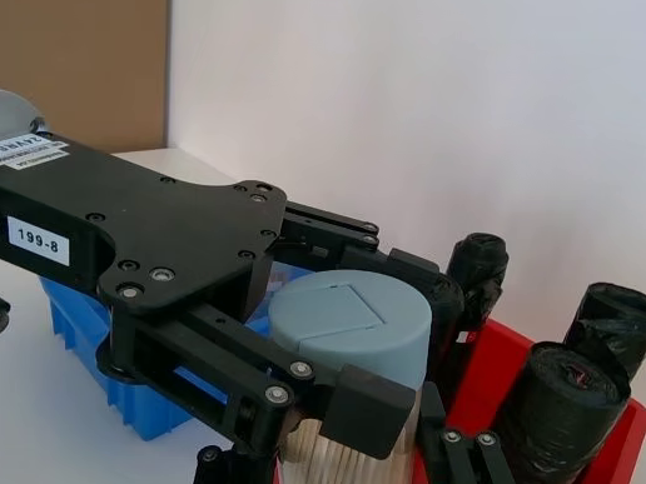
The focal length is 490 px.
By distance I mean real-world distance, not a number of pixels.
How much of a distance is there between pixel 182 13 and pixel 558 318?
0.678 m

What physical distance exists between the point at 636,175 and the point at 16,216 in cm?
44.7

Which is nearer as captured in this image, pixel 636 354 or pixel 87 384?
pixel 636 354

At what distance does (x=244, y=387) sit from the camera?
104 millimetres

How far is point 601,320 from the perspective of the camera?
291 mm

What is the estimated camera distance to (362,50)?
1.848 feet

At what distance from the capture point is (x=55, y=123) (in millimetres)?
726

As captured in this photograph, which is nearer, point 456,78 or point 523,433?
point 523,433

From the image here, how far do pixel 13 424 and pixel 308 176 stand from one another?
0.441m

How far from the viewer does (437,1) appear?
492 mm

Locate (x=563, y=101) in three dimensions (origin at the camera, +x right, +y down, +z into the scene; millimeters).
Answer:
(215, -125, 436)

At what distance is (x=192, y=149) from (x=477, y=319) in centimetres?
62.7

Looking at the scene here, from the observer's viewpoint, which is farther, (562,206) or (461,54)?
(461,54)

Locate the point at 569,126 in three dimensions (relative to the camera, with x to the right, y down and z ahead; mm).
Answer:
(221, -103, 437)

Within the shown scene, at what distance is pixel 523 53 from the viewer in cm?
44.8

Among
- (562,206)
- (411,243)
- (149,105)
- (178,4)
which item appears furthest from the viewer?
(149,105)

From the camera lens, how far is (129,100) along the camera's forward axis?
79.1cm

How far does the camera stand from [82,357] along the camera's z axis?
1.256 ft

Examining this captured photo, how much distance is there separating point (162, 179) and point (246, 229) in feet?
0.122

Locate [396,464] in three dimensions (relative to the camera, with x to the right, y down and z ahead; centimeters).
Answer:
(2.1, 6.4, 13.9)

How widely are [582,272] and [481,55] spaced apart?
9.01 inches

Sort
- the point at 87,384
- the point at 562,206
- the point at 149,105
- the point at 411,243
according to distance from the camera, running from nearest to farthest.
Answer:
the point at 87,384 → the point at 562,206 → the point at 411,243 → the point at 149,105

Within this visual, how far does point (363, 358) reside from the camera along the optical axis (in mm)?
123
